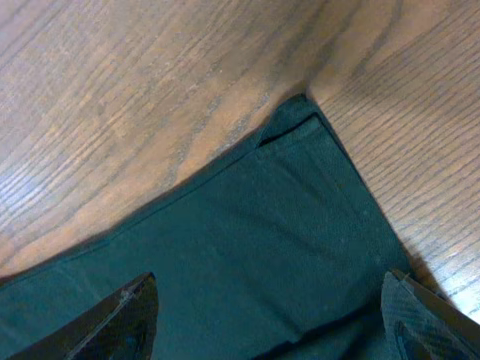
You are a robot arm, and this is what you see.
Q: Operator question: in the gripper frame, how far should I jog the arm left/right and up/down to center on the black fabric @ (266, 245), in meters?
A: 0.001m to the left / 0.065m down
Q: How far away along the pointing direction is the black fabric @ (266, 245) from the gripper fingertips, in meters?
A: ~0.115m
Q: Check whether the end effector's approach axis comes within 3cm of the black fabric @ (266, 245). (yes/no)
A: no
